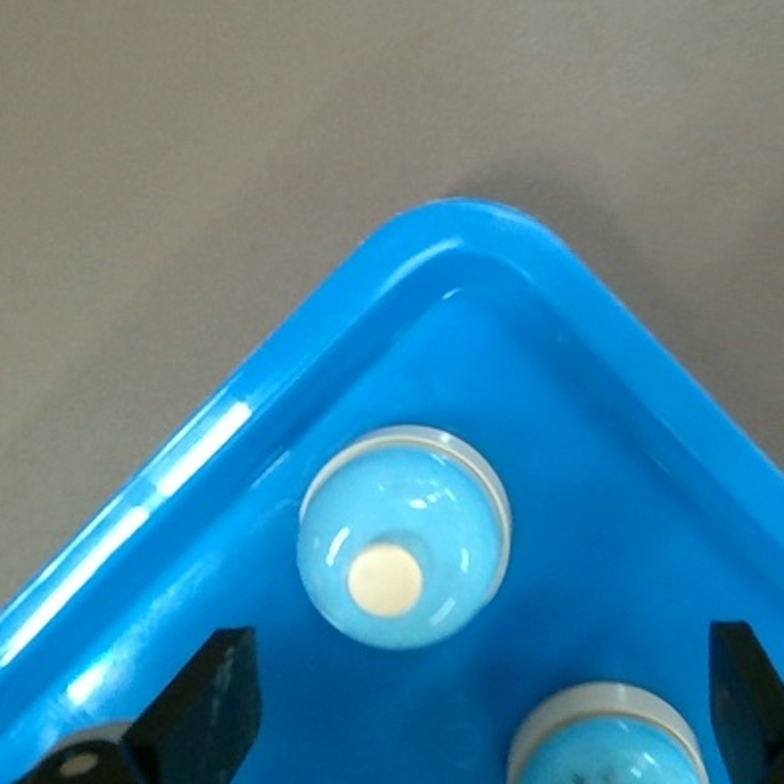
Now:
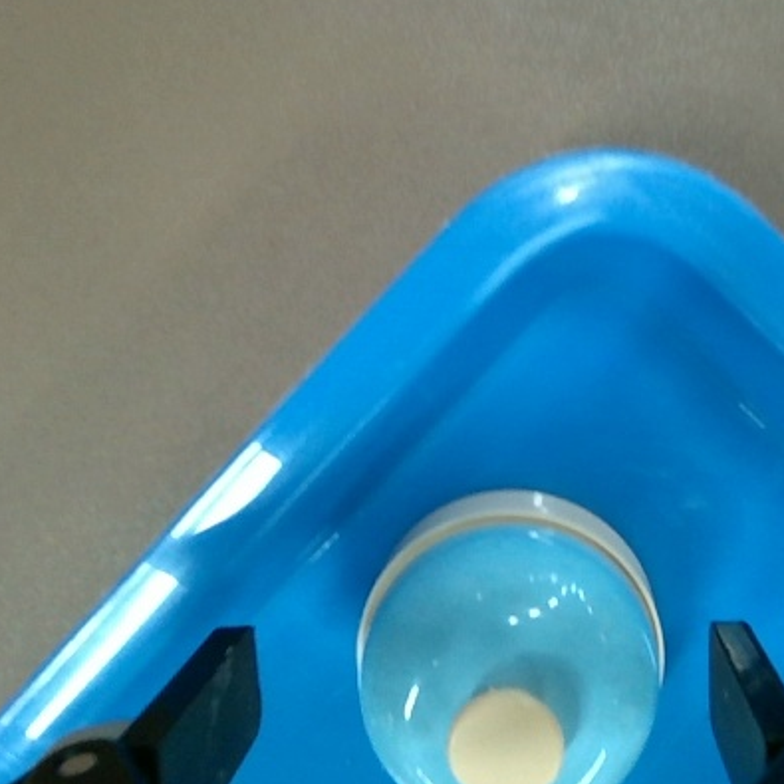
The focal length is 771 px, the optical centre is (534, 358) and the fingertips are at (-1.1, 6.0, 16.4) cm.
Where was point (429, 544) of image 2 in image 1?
[352, 455]
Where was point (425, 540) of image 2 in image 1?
[349, 454]
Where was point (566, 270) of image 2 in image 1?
[450, 275]
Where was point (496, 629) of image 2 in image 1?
[391, 510]
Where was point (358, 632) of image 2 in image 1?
[300, 508]
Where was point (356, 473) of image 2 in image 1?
[301, 408]
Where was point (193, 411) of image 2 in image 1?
[192, 361]
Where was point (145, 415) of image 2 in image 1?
[157, 363]
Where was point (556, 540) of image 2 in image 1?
[437, 458]
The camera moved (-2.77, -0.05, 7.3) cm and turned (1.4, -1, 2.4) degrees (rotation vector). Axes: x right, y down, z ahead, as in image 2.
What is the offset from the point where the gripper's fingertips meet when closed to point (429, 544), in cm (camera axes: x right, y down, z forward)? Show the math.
In image 1: (352, 455)
Lens distortion: small
Without the rotation = (352, 455) rotated by (-1.4, 1, -2.4) degrees = (370, 481)
Shift in y = 481 − 544 = -63 px
Pixels from centre = 481 − 358 = 123 px
Depth = (focal length × move down − pixels from centre × move ahead) ÷ shift = (771 × (-0.05) − 123 × 7.3) ÷ (-63) = (-38.55 − 897.9) ÷ (-63) = -936.45 ÷ (-63) = 14.9 cm
Right of the camera = (x − centre x) × depth ÷ focal length = (429 − 534) × 14.9 ÷ 771 = -2.0 cm
Down from the camera = (y − centre y) × depth ÷ focal length = (544 − 358) × 14.9 ÷ 771 = 3.6 cm
From the fingertips = (right, down, depth) − fingertips = (-2.0, 3.6, 14.9) − (-1.1, 6.0, 16.4) = (-0.9, -2.4, -1.5) cm
Is that point where the fingertips would close? no
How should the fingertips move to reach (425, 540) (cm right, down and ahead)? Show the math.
In image 1: (349, 454)
Lens distortion: small
Without the rotation = (349, 454) rotated by (-1.4, 1, -2.4) degrees = (367, 480)
Shift in y = 480 − 540 = -60 px
Pixels from centre = 480 − 358 = 122 px
Depth = (focal length × move down − pixels from centre × move ahead) ÷ shift = (771 × (-0.05) − 122 × 7.3) ÷ (-60) = (-38.55 − 890.6) ÷ (-60) = -929.15 ÷ (-60) = 15.5 cm
Right of the camera = (x − centre x) × depth ÷ focal length = (425 − 534) × 15.5 ÷ 771 = -2.2 cm
Down from the camera = (y − centre y) × depth ÷ focal length = (540 − 358) × 15.5 ÷ 771 = 3.7 cm
From the fingertips = (right, down, depth) − fingertips = (-2.2, 3.7, 15.5) − (-1.1, 6.0, 16.4) = (-1.1, -2.3, -0.9) cm
Is that point where the fingertips would close? no
